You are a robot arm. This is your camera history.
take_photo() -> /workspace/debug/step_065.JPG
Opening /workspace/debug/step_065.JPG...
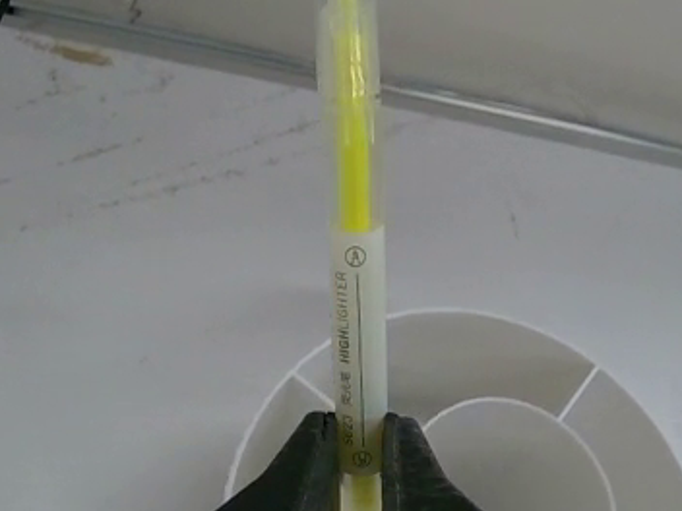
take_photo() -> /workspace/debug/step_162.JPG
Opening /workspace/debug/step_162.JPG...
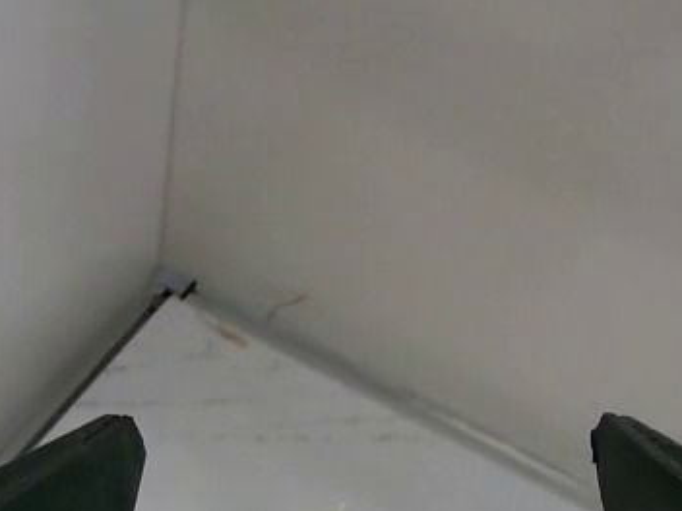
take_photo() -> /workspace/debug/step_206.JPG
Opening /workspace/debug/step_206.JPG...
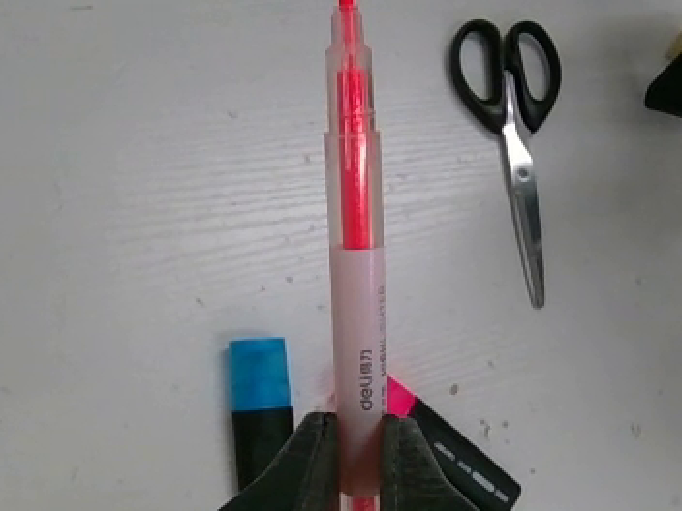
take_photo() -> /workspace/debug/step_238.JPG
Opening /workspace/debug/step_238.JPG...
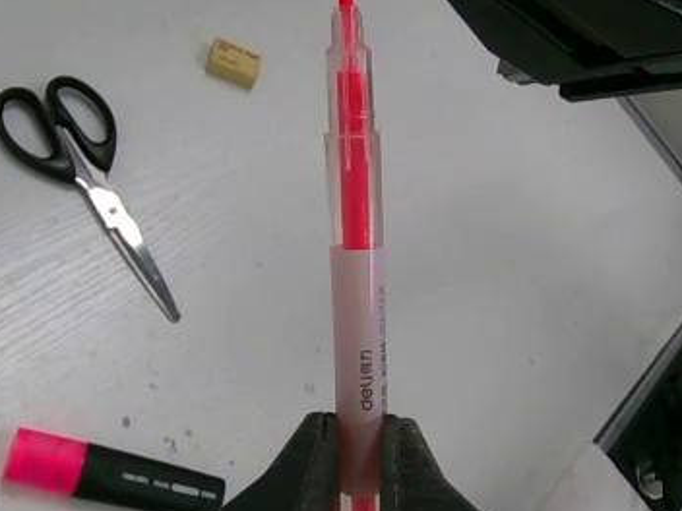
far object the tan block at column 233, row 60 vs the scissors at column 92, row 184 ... the tan block
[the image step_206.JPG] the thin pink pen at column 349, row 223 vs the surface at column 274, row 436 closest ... the thin pink pen at column 349, row 223
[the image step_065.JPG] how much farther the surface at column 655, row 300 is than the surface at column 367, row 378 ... 10.0 in
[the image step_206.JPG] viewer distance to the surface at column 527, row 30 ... 16.7 in
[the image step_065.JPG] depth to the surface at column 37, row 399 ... 12.1 in
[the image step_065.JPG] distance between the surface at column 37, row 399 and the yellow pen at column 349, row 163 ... 9.3 in
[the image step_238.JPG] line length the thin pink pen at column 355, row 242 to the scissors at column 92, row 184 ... 13.5 in
